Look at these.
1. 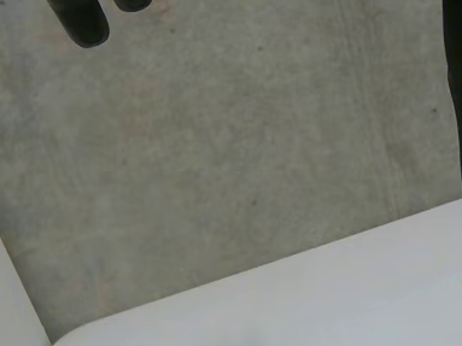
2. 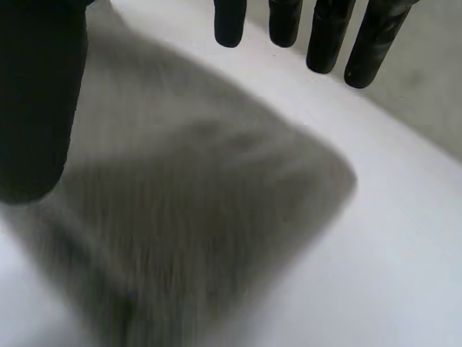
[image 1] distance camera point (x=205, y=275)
Around 746 mm.

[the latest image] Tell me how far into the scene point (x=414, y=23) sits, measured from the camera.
Close to 573 mm.

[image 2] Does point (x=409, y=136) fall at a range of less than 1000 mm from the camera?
Yes

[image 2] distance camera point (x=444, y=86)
Approximately 573 mm.

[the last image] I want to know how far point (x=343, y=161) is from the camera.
It's 477 mm away.

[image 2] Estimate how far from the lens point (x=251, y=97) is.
I'd say 514 mm.

